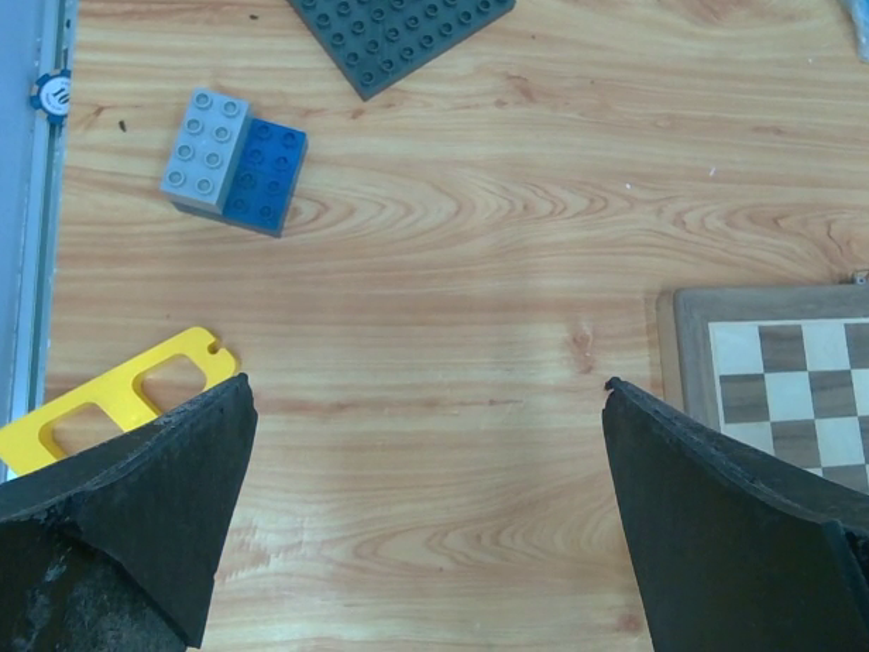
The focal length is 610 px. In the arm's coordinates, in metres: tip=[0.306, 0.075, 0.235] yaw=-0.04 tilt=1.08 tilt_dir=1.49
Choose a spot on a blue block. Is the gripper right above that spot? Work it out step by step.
Blue block: at (275, 144)
Where the gripper would land: (392, 417)
Error right in the picture ≈ -0.075 m
Error up in the picture ≈ 0.160 m
Picture right, in the arm's axes = (cos(yaw), sin(yaw)) = (cos(-0.04), sin(-0.04)) = (0.999, -0.040)
Picture up, in the arm's axes = (-sin(yaw), cos(yaw)) = (0.040, 0.999)
Move = error right × picture right + error up × picture up = -0.075 × (0.999, -0.040) + 0.160 × (0.040, 0.999) = (-0.069, 0.163) m
Target = tip + move = (0.306, 0.075) + (-0.069, 0.163) = (0.237, 0.238) m
Length of the move = √((-0.069)² + 0.163²) = 0.177 m
Lined up (within 0.02 m)? 0.177 ≥ 0.02, so no
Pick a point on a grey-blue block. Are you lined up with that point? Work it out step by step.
Grey-blue block: at (213, 133)
Where the gripper would land: (392, 417)
Error right in the picture ≈ -0.106 m
Error up in the picture ≈ 0.154 m
Picture right, in the arm's axes = (cos(yaw), sin(yaw)) = (cos(-0.04), sin(-0.04)) = (0.999, -0.040)
Picture up, in the arm's axes = (-sin(yaw), cos(yaw)) = (0.040, 0.999)
Move = error right × picture right + error up × picture up = -0.106 × (0.999, -0.040) + 0.154 × (0.040, 0.999) = (-0.100, 0.158) m
Target = tip + move = (0.306, 0.075) + (-0.100, 0.158) = (0.206, 0.233) m
Length of the move = √((-0.100)² + 0.158²) = 0.187 m
Lined up (within 0.02 m)? 0.187 ≥ 0.02, so no
